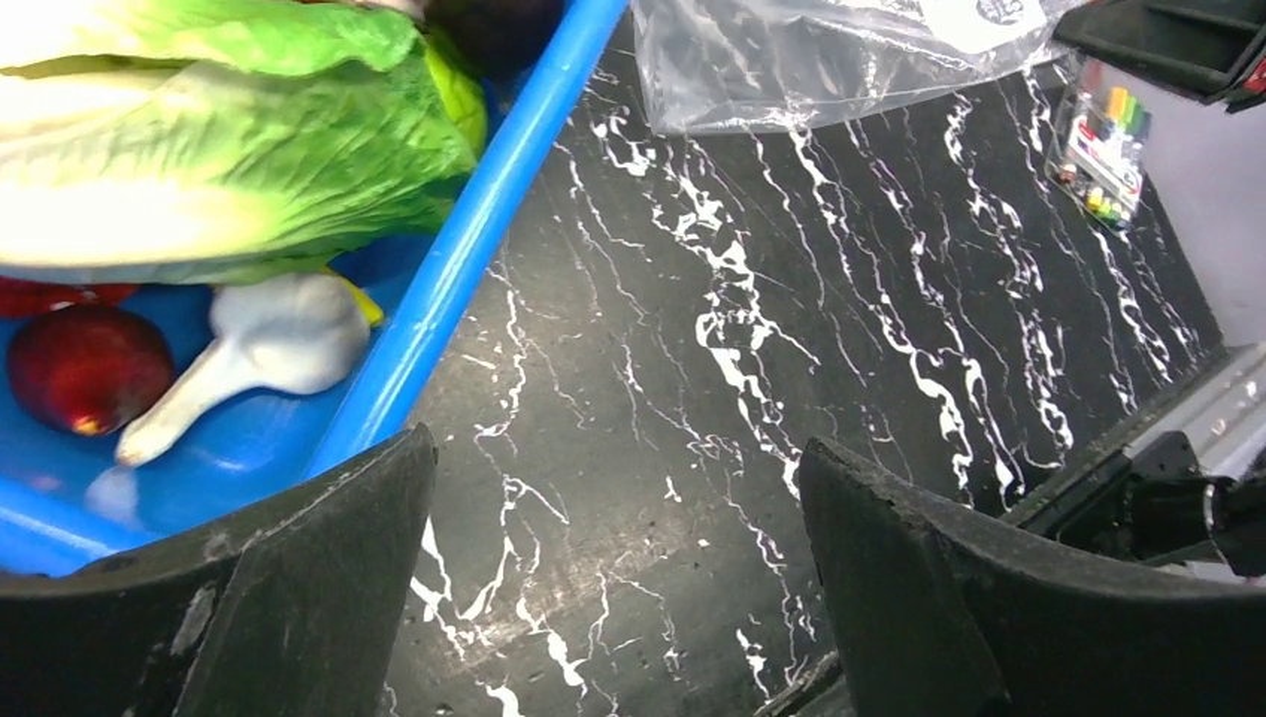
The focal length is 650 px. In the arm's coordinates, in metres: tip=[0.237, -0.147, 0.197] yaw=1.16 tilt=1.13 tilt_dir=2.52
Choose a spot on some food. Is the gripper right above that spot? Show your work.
Food: at (90, 369)
Going straight down, the gripper lands at: (462, 477)
Error right in the image ~ -0.142 m
Error up in the image ~ 0.032 m
Image right, in the arm's axes = (cos(yaw), sin(yaw)) = (cos(1.16), sin(1.16)) = (0.399, 0.917)
Image up, in the arm's axes = (-sin(yaw), cos(yaw)) = (-0.917, 0.399)
Move = error right * image right + error up * image up = -0.142 * (0.399, 0.917) + 0.032 * (-0.917, 0.399) = (-0.086, -0.117) m
New position = tip + move = (0.237, -0.147) + (-0.086, -0.117) = (0.151, -0.264) m
Length of the move = sqrt((-0.086)**2 + (-0.117)**2) = 0.145 m
Lined up (within 0.02 m)? 0.145 >= 0.02, so no
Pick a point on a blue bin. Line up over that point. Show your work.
Blue bin: at (270, 439)
Going straight down, the gripper lands at: (462, 477)
Error right in the image ~ -0.086 m
Error up in the image ~ 0.014 m
Image right, in the arm's axes = (cos(yaw), sin(yaw)) = (cos(1.16), sin(1.16)) = (0.399, 0.917)
Image up, in the arm's axes = (-sin(yaw), cos(yaw)) = (-0.917, 0.399)
Move = error right * image right + error up * image up = -0.086 * (0.399, 0.917) + 0.014 * (-0.917, 0.399) = (-0.047, -0.073) m
New position = tip + move = (0.237, -0.147) + (-0.047, -0.073) = (0.190, -0.220) m
Length of the move = sqrt((-0.047)**2 + (-0.073)**2) = 0.087 m
Already lined up (within 0.02 m)? 0.087 >= 0.02, so no
